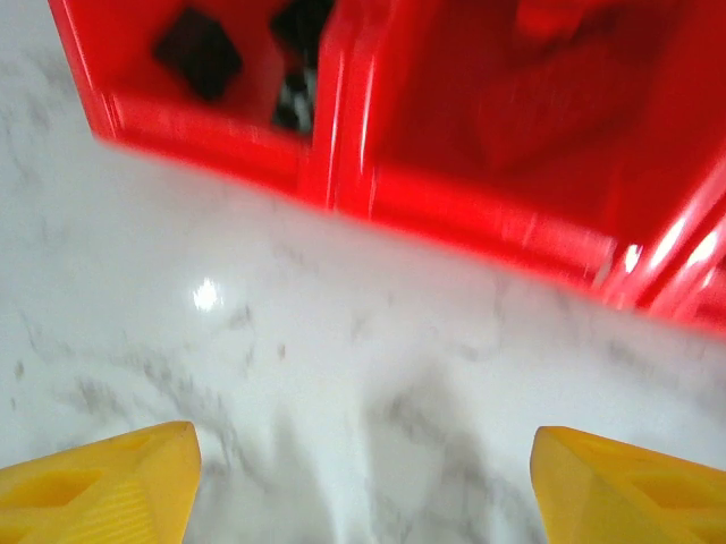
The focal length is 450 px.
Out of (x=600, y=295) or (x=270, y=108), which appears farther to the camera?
(x=270, y=108)

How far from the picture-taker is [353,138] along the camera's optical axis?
159 mm

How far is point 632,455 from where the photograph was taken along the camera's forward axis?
0.248 feet

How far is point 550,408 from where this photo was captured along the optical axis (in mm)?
189

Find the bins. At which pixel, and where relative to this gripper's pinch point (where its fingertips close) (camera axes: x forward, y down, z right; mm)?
[454,204], offset (73, -62, 33)

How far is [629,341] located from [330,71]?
163 mm

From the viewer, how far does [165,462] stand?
79mm

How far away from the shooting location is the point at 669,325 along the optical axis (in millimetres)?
189

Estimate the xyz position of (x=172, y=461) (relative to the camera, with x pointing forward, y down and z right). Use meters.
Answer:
(0.082, 0.035, -0.035)

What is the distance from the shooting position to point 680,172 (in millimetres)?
140

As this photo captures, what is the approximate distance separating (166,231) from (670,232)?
215 millimetres

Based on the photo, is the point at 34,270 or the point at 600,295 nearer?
the point at 600,295

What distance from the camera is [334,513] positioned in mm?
192

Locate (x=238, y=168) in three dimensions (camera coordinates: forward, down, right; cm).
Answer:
(18.9, -4.6, -5.3)

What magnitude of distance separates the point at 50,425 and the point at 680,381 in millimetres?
287

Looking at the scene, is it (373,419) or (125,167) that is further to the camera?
(125,167)

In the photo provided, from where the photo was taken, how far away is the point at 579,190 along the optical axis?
200 mm

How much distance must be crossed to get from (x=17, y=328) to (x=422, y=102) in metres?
0.233
